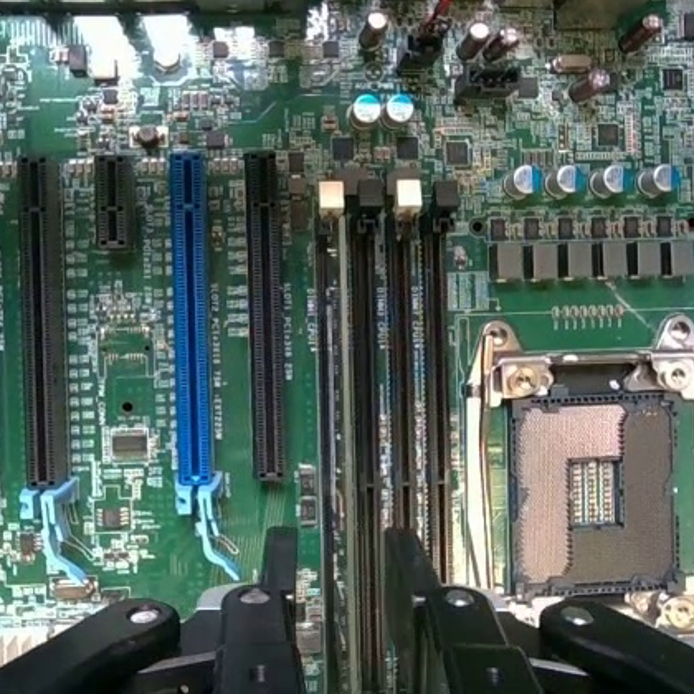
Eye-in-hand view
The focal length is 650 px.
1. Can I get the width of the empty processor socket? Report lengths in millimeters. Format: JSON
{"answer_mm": 47}
